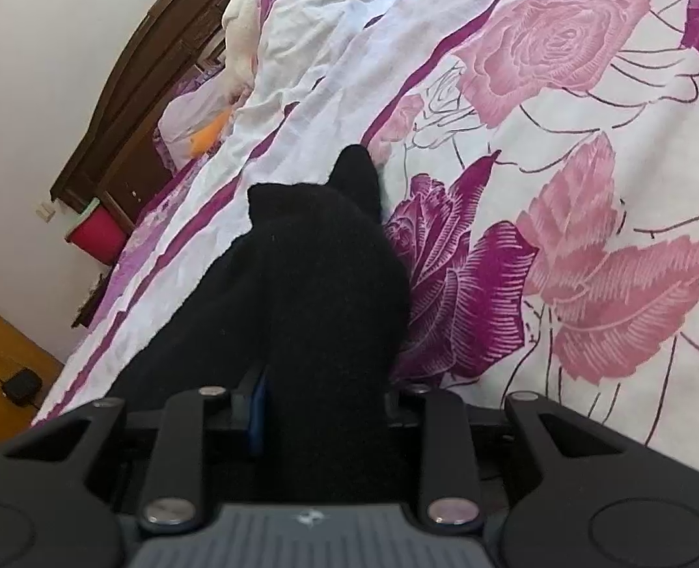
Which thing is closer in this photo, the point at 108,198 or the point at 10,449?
the point at 10,449

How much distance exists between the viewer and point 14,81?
5.834 ft

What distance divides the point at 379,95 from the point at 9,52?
2.381 meters

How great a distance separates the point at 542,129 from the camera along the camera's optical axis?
141mm

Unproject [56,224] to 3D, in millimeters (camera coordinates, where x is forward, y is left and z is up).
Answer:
(2156, 1500, 291)

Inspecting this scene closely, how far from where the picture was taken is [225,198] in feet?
1.750

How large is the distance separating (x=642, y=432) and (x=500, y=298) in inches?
2.21

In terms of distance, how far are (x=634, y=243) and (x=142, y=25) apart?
219.8 centimetres

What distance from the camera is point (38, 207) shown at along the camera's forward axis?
6.879 feet

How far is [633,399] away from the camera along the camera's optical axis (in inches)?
2.95

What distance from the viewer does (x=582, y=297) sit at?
98 millimetres

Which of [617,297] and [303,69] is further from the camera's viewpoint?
[303,69]

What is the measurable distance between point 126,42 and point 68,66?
314 mm

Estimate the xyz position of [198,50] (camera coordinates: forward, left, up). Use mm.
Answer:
(1846, 643, 1007)

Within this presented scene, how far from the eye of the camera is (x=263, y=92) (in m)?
0.708

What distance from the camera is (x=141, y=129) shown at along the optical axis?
191.5cm

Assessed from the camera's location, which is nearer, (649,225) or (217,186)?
(649,225)

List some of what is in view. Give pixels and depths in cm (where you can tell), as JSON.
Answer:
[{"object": "bedspread", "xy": [597, 114], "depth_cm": 12.3}, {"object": "black garment", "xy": [319, 270]}]
